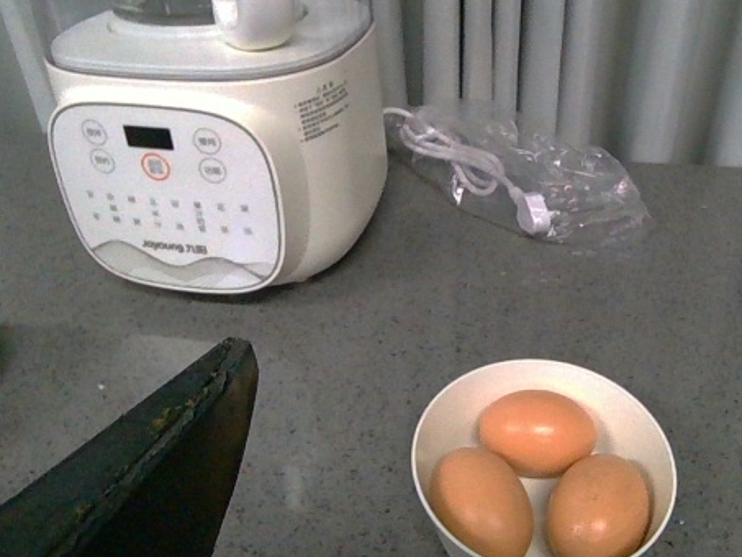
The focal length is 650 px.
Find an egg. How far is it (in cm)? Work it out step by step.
Location: (598, 508)
Opposite edges: (547, 513), (649, 513)
Span in the image = 649 − 547 = 102 px
Actual span ≈ 4.4 cm
Distance = focal length × actual span ÷ span in the image = 650 × 4.4 ÷ 102 = 28.0 cm
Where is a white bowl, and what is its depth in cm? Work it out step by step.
Location: (631, 434)
Opposite edges: (413, 478), (675, 478)
Span in the image = 675 − 413 = 262 px
Actual span ≈ 11.7 cm
Distance = focal length × actual span ÷ span in the image = 650 × 11.7 ÷ 262 = 29.0 cm
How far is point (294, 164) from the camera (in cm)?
39.6
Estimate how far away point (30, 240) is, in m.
0.530
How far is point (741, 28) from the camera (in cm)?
61.2
